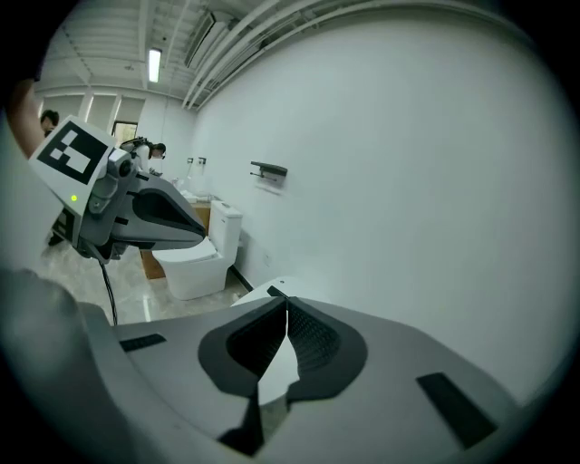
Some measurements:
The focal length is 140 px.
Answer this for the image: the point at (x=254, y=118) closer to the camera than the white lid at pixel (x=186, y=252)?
No.
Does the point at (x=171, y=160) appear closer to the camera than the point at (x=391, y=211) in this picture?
No.
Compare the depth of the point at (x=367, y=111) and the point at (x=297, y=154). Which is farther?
The point at (x=297, y=154).
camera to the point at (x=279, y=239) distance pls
~0.966 m.
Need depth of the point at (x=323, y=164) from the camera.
~0.725 m.
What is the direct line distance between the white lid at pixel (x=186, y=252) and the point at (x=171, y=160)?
~4.109 m.
